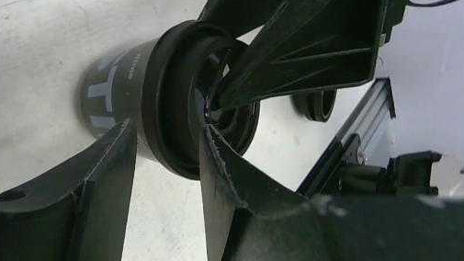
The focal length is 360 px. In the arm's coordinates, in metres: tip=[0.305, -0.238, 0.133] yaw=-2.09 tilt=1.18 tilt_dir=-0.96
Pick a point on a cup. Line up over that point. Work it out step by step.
Cup: at (121, 80)
Where the gripper would land: (41, 128)
Gap right in the image ≈ 0.018 m
Gap up in the image ≈ 0.027 m
Image right, in the arm's axes = (cos(yaw), sin(yaw)) = (cos(-2.09), sin(-2.09)) = (-0.496, -0.868)
Image up, in the arm's axes = (-sin(yaw), cos(yaw)) = (0.868, -0.496)
Move = gap right × image right + gap up × image up = 0.018 × (-0.496, -0.868) + 0.027 × (0.868, -0.496) = (0.015, -0.029) m
Target = tip + move = (0.305, -0.238) + (0.015, -0.029) = (0.320, -0.267) m
Length of the move = √(0.015² + (-0.029)²) = 0.033 m
Lined up before the move (within 0.02 m)? 0.033 ≥ 0.02, so no
